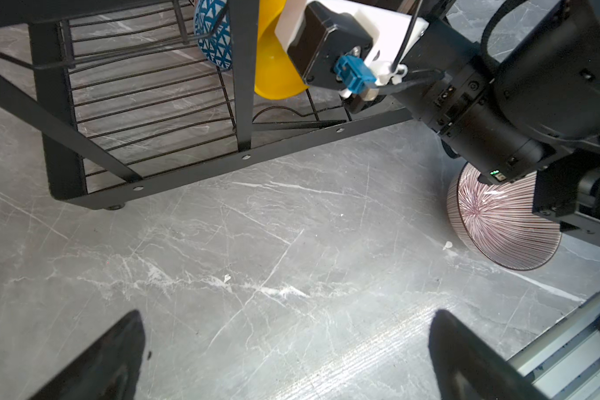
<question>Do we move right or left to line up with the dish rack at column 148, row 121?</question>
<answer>Left.</answer>
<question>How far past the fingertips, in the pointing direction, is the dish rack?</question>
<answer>9.5 inches.</answer>
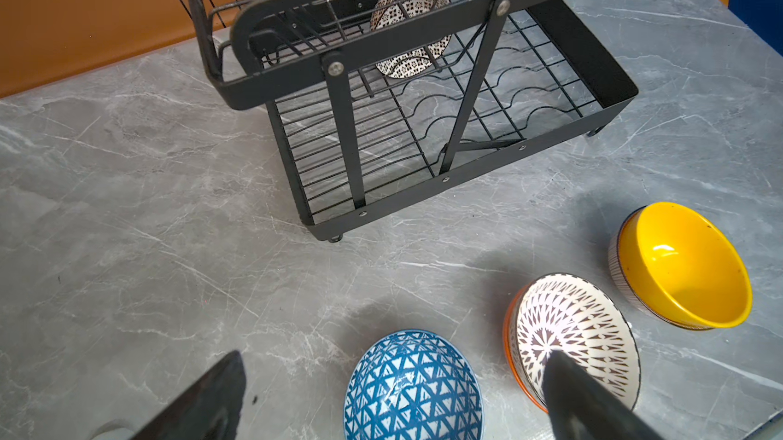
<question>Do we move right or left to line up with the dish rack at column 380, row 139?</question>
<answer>Left.</answer>
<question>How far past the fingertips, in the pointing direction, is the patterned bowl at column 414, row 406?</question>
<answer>4.5 inches.</answer>
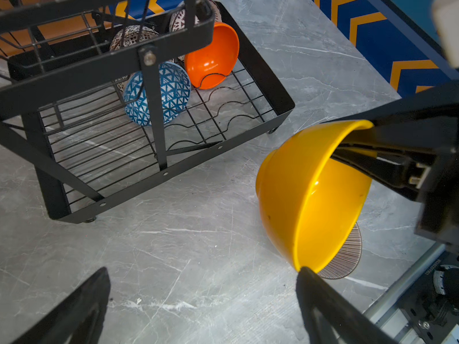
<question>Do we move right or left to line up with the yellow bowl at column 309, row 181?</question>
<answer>Right.</answer>
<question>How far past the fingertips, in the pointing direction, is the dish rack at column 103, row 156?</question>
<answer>10.1 inches.</answer>
